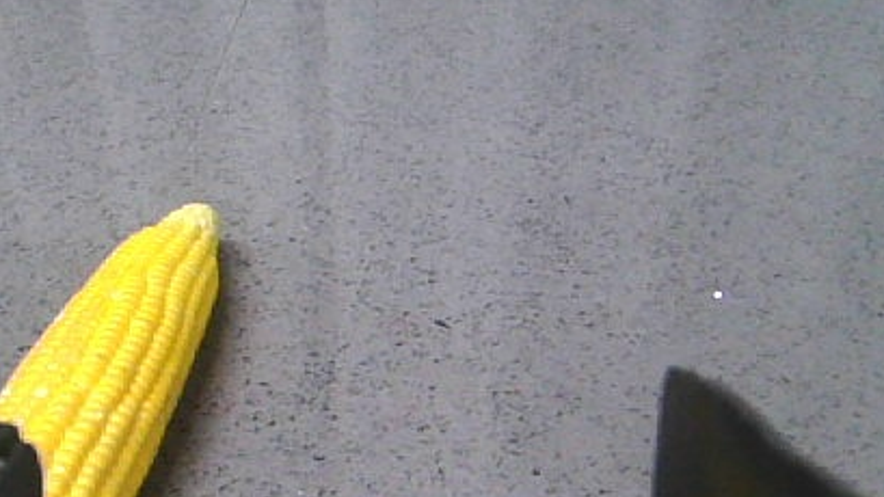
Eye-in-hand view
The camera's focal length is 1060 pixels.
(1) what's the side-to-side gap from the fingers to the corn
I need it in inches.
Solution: left: 2.9 inches
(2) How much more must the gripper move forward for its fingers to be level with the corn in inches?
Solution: 6.9 inches
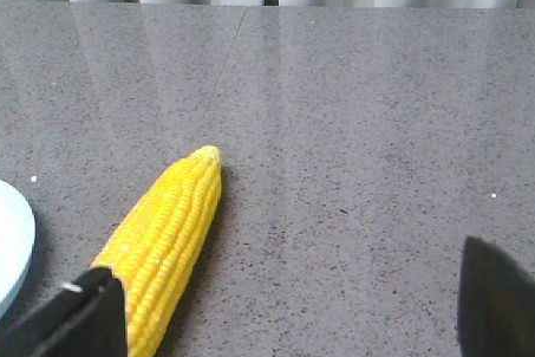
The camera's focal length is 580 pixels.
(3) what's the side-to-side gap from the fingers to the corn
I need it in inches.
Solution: left: 3.0 inches
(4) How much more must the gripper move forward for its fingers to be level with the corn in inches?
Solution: 6.9 inches
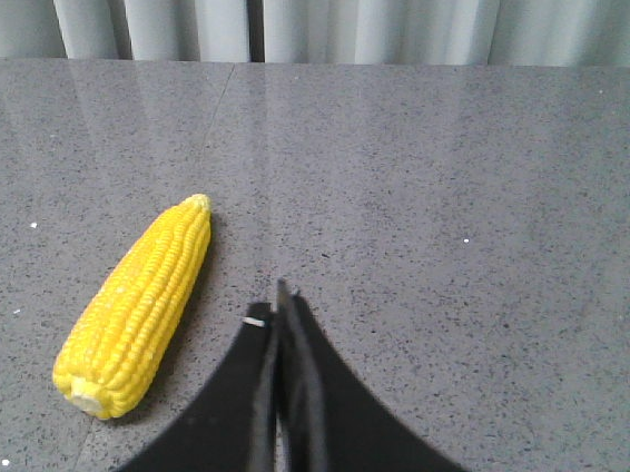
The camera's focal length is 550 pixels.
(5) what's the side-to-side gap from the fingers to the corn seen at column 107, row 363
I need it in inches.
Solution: left: 3.4 inches
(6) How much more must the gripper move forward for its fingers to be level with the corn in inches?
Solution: 5.2 inches
